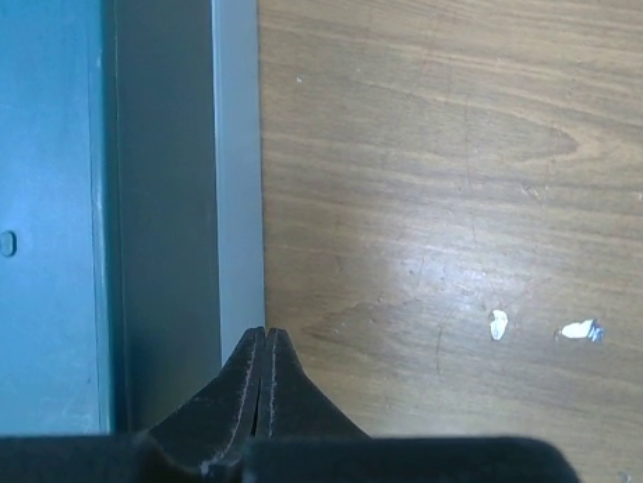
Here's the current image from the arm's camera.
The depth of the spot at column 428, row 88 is 26 cm.
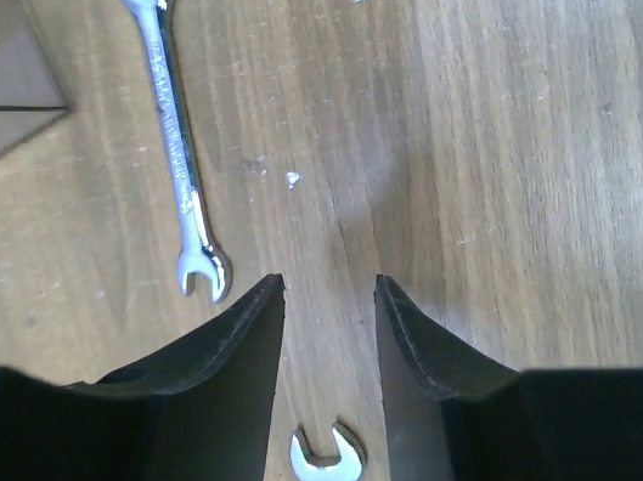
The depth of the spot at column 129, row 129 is 21 cm.
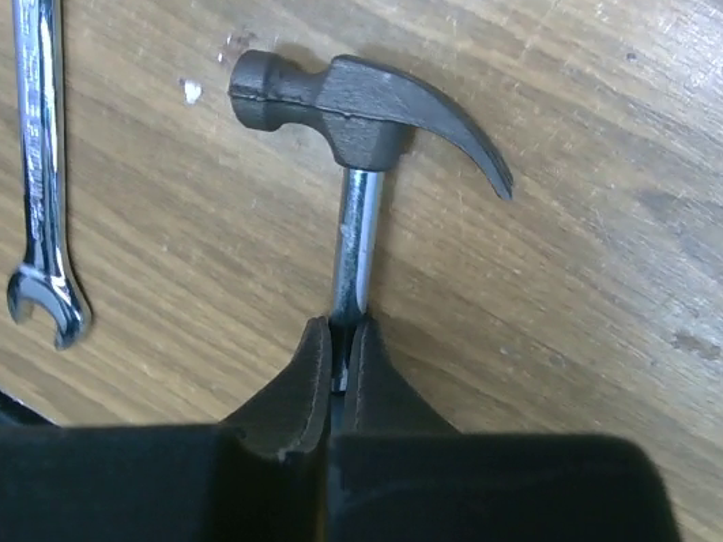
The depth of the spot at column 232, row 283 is 16 cm.
